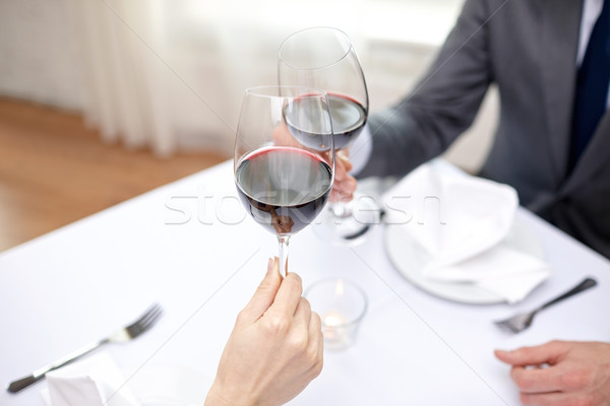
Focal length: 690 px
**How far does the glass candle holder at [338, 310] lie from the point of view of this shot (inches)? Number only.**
30.5

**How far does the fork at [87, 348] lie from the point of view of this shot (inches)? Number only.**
28.6

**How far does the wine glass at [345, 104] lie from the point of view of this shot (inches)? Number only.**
30.4

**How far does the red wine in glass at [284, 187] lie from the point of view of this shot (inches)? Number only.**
25.5

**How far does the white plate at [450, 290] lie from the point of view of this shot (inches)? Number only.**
31.4

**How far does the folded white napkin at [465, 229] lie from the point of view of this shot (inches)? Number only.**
33.5

